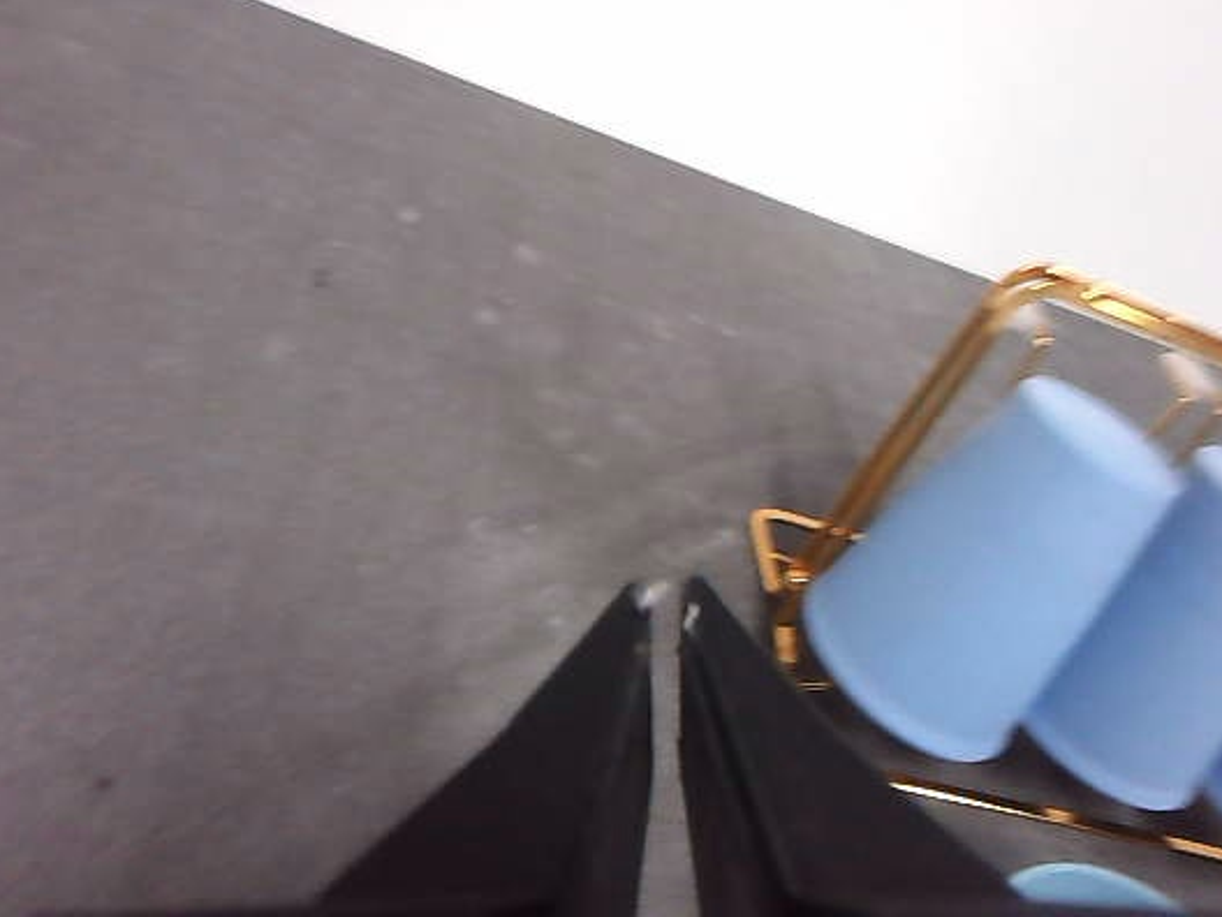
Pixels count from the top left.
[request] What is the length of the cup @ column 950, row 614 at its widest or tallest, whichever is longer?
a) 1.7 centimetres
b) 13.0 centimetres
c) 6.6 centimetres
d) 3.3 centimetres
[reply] b
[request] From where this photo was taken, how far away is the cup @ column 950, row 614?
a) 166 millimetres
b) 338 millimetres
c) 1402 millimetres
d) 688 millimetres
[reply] b
